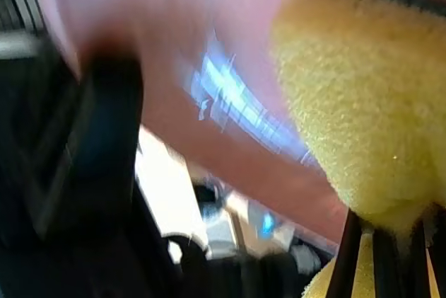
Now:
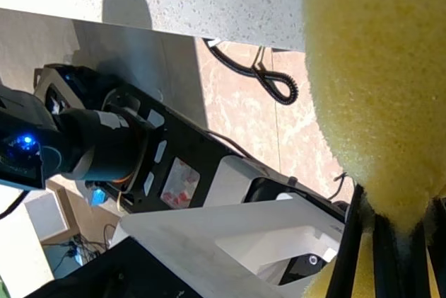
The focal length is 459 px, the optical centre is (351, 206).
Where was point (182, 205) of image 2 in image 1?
out of view
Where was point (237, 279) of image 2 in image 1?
out of view
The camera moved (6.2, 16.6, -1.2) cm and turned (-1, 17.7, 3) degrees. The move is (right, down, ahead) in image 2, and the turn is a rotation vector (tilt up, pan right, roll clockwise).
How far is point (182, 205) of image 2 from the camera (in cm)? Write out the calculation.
Same point in image 1: out of view, so can't triangulate
Estimated depth ≈ 56.8 cm
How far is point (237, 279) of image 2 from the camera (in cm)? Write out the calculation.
Same point in image 1: out of view, so can't triangulate
Estimated depth ≈ 28.4 cm
